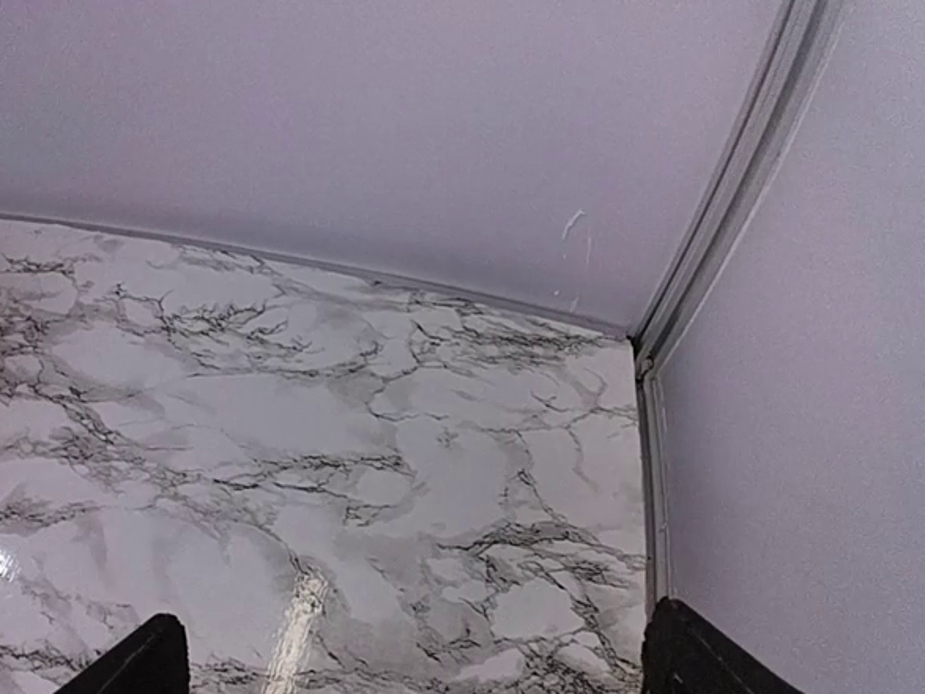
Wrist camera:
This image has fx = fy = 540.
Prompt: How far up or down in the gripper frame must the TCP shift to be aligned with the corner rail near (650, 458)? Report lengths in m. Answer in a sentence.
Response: The up/down offset of the corner rail near (650, 458) from the tool axis, in gripper coordinates, is 0.139m down.

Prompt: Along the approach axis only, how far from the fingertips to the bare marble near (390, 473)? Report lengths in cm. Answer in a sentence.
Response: In the gripper's forward direction, the gap from the tips to the bare marble near (390, 473) measures 22.7cm.

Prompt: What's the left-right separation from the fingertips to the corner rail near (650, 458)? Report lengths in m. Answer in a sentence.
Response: Laterally, the corner rail near (650, 458) lies away from the gripper tips by 0.186m right.

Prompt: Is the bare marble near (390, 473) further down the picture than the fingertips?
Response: No.

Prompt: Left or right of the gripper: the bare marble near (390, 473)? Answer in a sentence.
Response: Relative to the end effector, the bare marble near (390, 473) falls on the left.

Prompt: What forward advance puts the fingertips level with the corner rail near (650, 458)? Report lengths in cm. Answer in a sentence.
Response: Along the tool axis, the corner rail near (650, 458) sits beyond the tool tip by 25.6cm.

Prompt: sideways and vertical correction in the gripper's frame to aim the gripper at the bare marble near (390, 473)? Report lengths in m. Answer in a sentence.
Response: To line the gripper up with the bare marble near (390, 473) in its own frame, it should move 0.011m left and 0.126m down.

